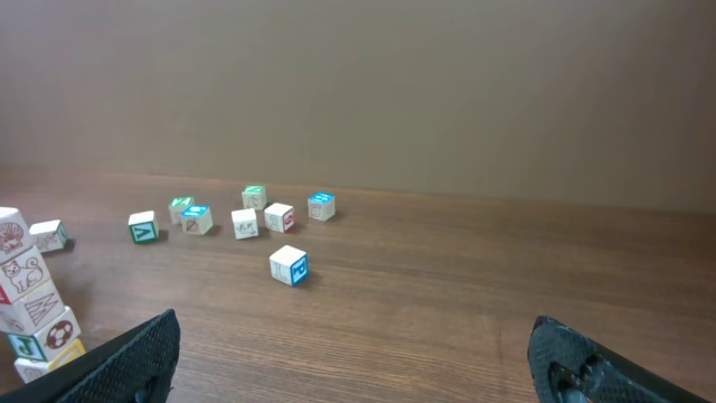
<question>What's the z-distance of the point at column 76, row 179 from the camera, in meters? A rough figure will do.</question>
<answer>0.70 meters</answer>
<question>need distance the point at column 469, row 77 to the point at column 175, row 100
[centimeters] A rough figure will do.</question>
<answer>50 centimeters</answer>
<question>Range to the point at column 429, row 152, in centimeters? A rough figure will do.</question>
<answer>60 centimeters</answer>
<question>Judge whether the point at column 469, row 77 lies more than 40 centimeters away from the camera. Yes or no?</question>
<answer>yes</answer>
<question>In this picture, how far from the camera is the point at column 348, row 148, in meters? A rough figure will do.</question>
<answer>0.62 meters</answer>
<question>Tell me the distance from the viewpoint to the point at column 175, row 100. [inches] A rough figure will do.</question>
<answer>25 inches</answer>
